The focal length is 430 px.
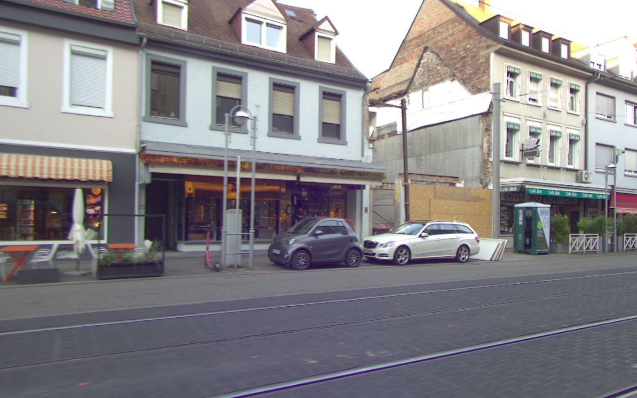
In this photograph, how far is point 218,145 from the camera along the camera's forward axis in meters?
14.4

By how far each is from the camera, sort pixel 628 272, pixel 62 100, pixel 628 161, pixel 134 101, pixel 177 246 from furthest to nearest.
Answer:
pixel 628 161 > pixel 177 246 > pixel 134 101 > pixel 62 100 > pixel 628 272

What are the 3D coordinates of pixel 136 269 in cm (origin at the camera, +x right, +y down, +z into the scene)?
(-446, 166, 1066)

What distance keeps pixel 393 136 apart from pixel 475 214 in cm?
913

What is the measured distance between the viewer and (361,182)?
17.6 metres

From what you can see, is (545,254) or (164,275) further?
(545,254)

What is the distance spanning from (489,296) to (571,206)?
2415cm

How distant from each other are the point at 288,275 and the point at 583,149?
25090mm

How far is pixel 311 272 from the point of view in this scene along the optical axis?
11.6m

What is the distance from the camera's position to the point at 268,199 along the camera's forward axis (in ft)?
56.7

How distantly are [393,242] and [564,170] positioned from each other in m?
18.1

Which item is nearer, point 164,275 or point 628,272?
point 164,275

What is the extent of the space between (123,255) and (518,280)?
30.4 feet

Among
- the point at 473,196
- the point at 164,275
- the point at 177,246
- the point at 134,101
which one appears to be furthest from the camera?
the point at 473,196

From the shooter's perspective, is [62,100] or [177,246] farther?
[177,246]

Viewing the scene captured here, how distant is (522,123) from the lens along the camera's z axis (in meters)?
25.0

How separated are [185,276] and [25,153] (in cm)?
671

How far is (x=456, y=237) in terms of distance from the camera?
16.0 m

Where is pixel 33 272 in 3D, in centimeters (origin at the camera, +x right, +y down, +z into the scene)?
(-629, 155, 961)

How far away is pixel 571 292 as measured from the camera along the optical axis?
8168 mm

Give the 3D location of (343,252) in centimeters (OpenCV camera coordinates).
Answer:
(77, 161, 1360)

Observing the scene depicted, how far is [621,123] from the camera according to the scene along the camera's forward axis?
100 feet

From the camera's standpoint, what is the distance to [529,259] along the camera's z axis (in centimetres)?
1615
